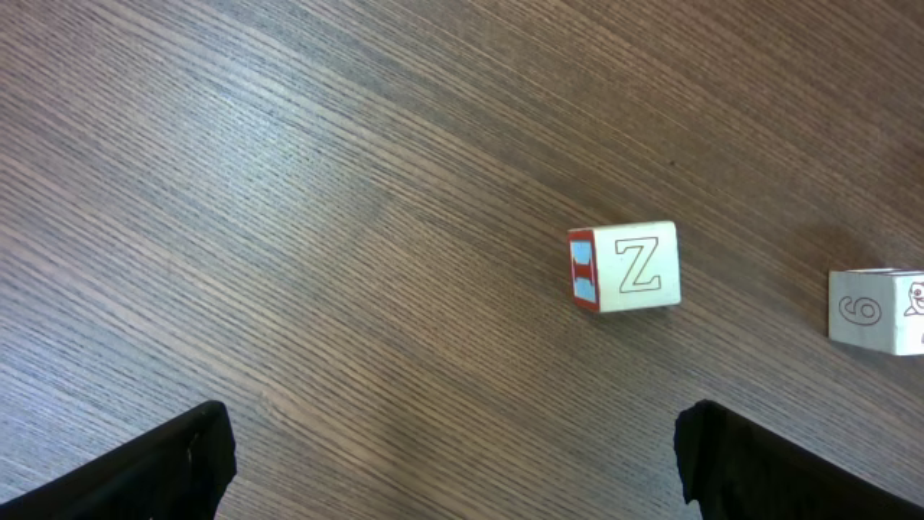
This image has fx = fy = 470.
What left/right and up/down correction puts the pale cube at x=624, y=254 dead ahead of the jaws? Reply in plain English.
Move 5.6 cm to the right and 0.2 cm up to align with the pale cube at x=624, y=254.
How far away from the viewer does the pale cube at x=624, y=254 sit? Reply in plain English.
It's 16.3 cm away.
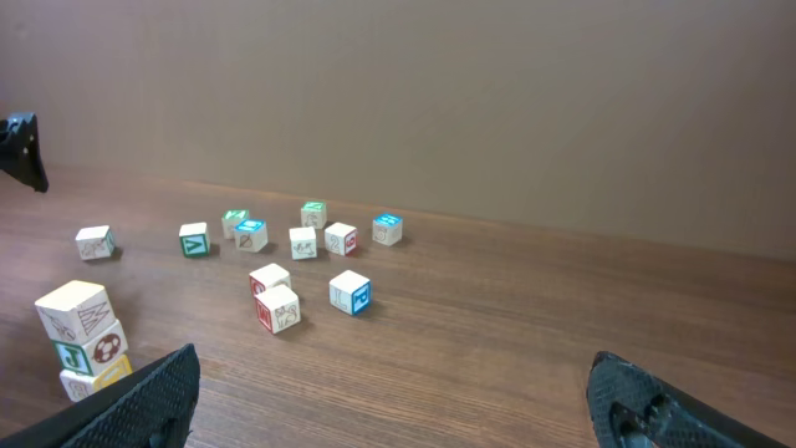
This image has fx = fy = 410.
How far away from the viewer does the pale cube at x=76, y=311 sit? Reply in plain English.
It's 26.8 cm away.
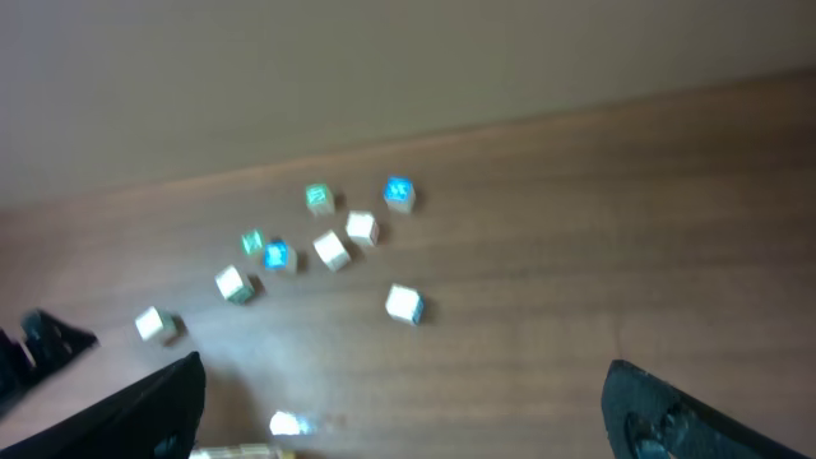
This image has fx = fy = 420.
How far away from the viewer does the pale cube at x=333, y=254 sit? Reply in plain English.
It's 52.0 cm away.
